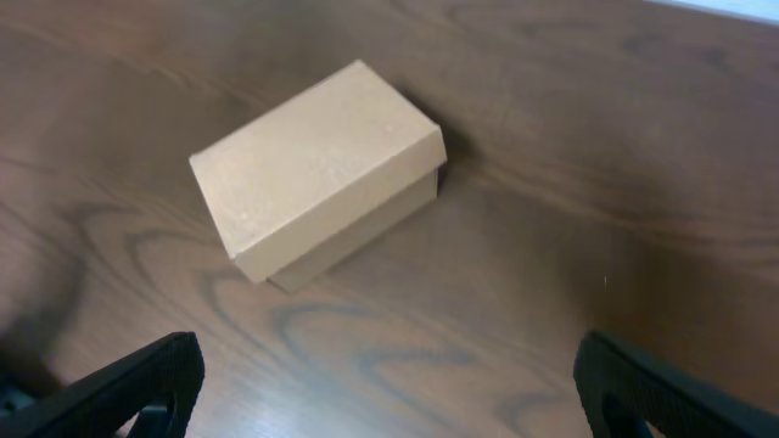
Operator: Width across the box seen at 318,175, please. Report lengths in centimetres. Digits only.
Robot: 19
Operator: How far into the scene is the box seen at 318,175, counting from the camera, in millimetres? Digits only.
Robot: 324
